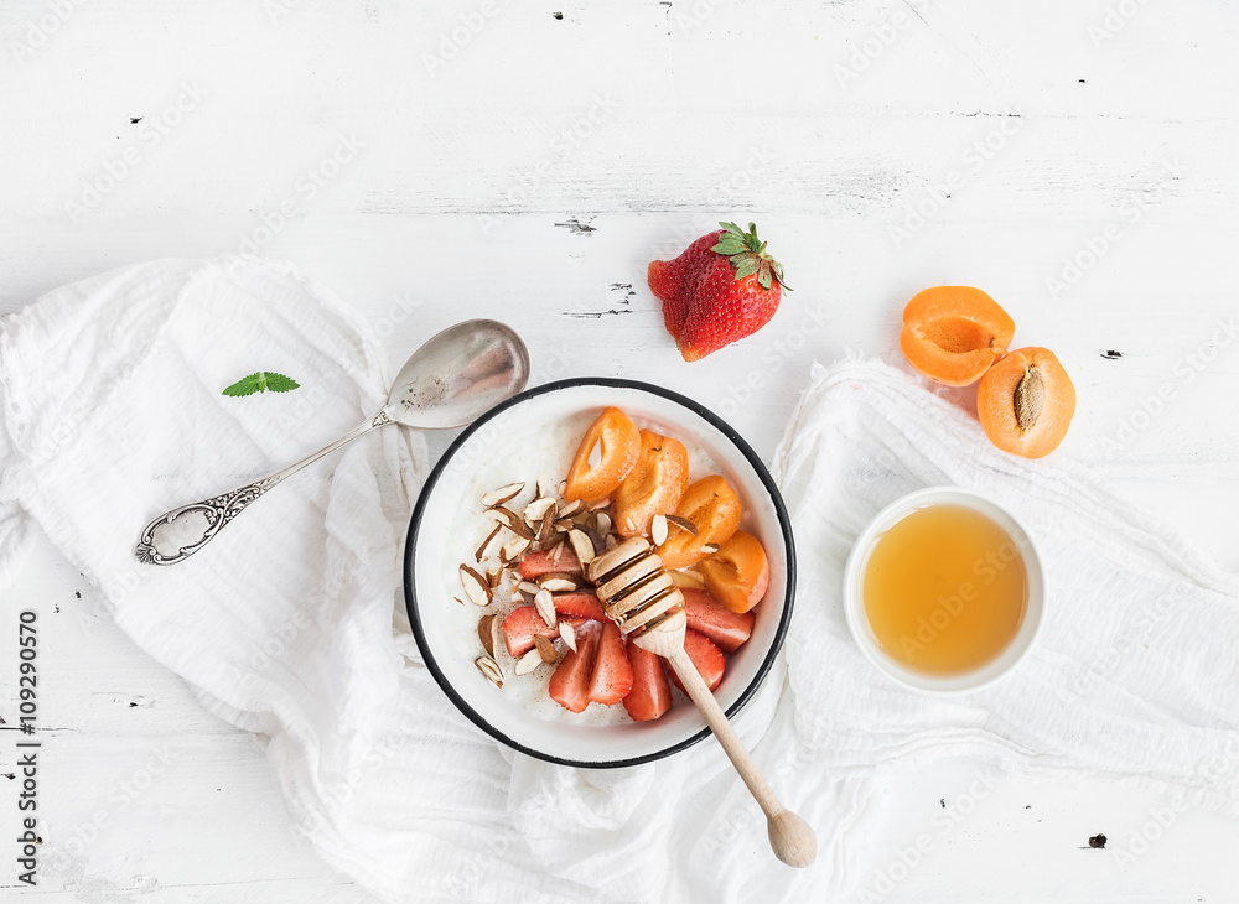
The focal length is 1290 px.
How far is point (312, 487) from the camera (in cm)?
54.0
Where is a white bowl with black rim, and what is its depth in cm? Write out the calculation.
Location: (452, 619)
Edges: (493, 734), (675, 393)
Apparent size = √((675 - 493)² + (734 - 393)²) = 387 px
Physical size ≈ 15.2 cm
Distance = focal length × physical size / apparent size = 1290 × 15.2 / 387 = 50.7 cm
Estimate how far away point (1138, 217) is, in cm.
57.0
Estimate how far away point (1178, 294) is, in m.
0.571
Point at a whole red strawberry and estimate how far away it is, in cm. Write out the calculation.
Location: (718, 290)
Edges: (667, 331), (765, 252)
Apparent size = √((765 - 667)² + (331 - 252)²) = 126 px
Physical size ≈ 5.1 cm
Distance = focal length × physical size / apparent size = 1290 × 5.1 / 126 = 52.2 cm
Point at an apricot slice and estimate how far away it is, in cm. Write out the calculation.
Location: (954, 333)
Edges: (900, 336), (1014, 331)
Apparent size = √((1014 - 900)² + (336 - 331)²) = 114 px
Physical size ≈ 4.8 cm
Distance = focal length × physical size / apparent size = 1290 × 4.8 / 114 = 54.3 cm
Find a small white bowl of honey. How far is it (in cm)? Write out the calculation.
Location: (945, 591)
Edges: (916, 492), (973, 690)
Apparent size = √((973 - 916)² + (690 - 492)²) = 206 px
Physical size ≈ 8.7 cm
Distance = focal length × physical size / apparent size = 1290 × 8.7 / 206 = 54.5 cm
